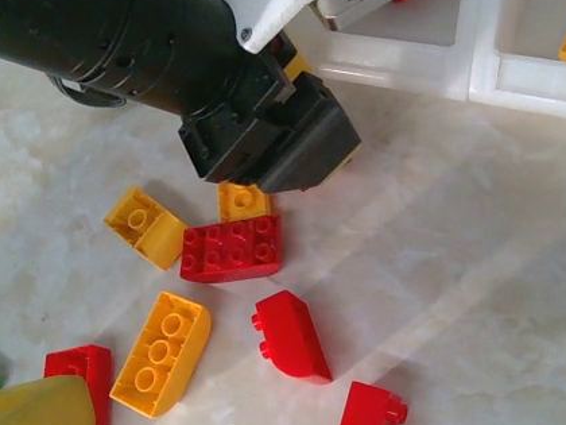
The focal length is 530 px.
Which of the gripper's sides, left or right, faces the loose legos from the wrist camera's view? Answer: left
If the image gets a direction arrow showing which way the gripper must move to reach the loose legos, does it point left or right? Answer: left
